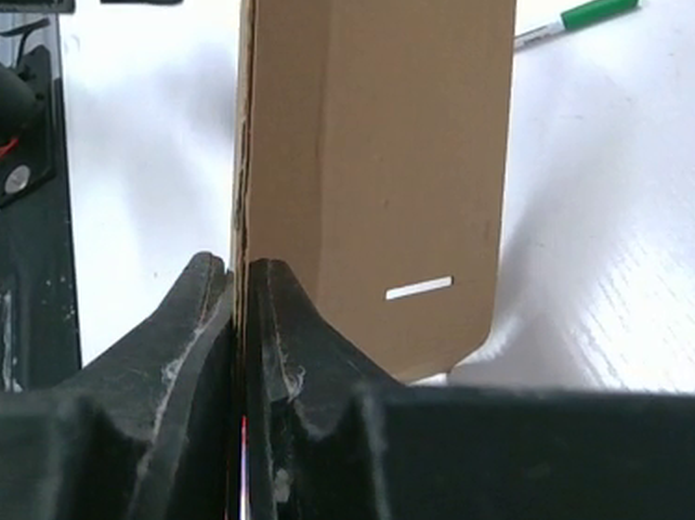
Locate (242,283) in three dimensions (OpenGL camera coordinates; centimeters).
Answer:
(-1.8, -0.4, -12.7)

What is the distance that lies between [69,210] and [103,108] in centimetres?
10.7

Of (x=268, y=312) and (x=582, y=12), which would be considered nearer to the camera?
(x=268, y=312)

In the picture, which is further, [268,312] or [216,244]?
[216,244]

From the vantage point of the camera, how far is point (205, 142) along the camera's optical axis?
0.548 metres

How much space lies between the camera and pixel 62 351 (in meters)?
0.511

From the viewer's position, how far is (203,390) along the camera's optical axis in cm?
8.4

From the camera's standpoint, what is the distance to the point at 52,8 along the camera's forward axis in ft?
1.153

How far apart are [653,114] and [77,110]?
482 millimetres

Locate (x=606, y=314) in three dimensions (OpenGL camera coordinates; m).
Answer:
(0.121, -0.025, -0.366)

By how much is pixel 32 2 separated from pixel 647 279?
0.337 metres

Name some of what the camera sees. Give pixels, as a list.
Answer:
- paper box (387, 25)

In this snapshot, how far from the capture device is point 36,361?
51.8 centimetres

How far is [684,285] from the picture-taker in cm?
35.8

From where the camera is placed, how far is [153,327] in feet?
0.334

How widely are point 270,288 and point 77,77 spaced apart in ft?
2.074

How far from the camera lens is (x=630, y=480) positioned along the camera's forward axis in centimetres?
3.5

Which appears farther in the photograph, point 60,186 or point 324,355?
point 60,186
